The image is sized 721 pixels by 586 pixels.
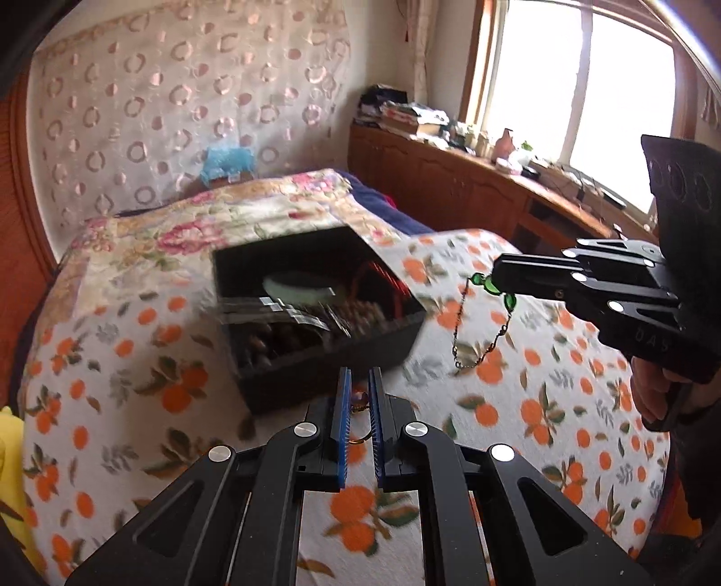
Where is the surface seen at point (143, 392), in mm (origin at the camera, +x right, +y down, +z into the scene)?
(-169, 67, 160)

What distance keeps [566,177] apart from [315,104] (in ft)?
5.67

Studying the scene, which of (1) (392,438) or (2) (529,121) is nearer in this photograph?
(1) (392,438)

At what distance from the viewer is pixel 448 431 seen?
179 mm

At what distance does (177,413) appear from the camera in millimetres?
157

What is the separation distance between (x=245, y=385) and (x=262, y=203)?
1.11 meters

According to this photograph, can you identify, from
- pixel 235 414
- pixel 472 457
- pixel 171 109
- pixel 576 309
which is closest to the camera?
pixel 472 457

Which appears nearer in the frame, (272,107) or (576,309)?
(576,309)

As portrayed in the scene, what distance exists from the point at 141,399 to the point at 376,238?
86.9 cm

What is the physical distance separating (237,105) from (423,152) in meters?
1.29

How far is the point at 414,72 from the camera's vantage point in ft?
4.81

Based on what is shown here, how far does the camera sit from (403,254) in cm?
33.3

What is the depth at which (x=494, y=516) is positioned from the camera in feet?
0.16

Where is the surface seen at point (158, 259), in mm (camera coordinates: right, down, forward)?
(-665, -155, 728)

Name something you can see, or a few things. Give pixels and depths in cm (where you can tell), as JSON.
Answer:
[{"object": "green-beaded chain", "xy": [485, 316]}, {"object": "black jewelry box", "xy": [316, 361], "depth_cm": 15.2}, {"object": "white bedsheet", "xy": [518, 406], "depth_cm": 19.8}]

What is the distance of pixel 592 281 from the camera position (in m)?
0.11

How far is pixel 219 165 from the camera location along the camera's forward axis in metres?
1.54

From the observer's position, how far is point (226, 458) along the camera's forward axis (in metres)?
0.06
